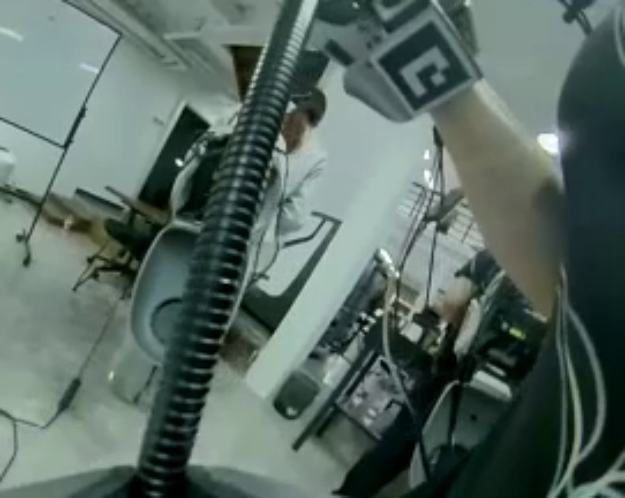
| nearer item, point (x=282, y=287) vs point (x=77, y=183) | point (x=282, y=287) |
| point (x=183, y=8) distance from viewpoint | 10.8 feet |
| Euclidean distance point (x=282, y=287) to point (x=44, y=402) | 6.5 feet |
| camera range to point (x=236, y=402) | 6.4 feet |
| nearer to lens (point (x=321, y=217) / point (x=44, y=402)) | point (x=44, y=402) |
| camera-to-point (x=40, y=88) distance | 5.4 feet |
| range point (x=183, y=8) to point (x=77, y=183) | 8.2 feet |
